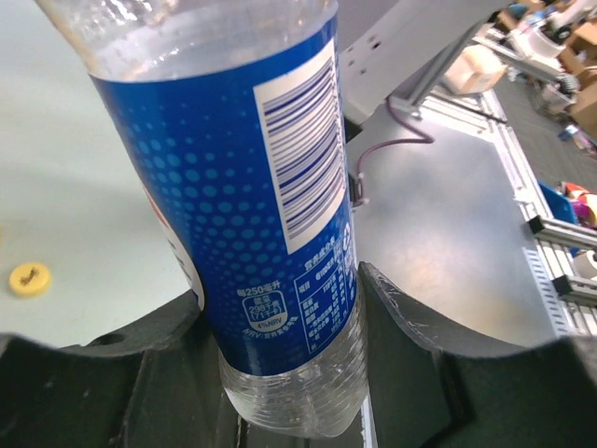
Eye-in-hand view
Is the bottle at (218, 89) right of the claw? Reply YES or NO.

NO

If the yellow cap at (30, 279) stays put, must the gripper move to the right to align with it? Reply YES or NO.

NO

Which way must the blue label at (235, 149) move to reach the yellow cap at (30, 279), left or right?

left

With respect to the bottle at (218, 89), where is the yellow cap at (30, 279) in depth from the camera: closer or farther?

farther

Thinking about the yellow cap at (30, 279), would the blue label at (235, 149) need to go farther away from the camera or closer to the camera to end up in the same spot?

farther

To get the yellow cap at (30, 279) onto the bottle at (218, 89), is the required image direction down or up?

up

In the displayed image, does the yellow cap at (30, 279) lie down or up relative to the blue label at (235, 149)?

down

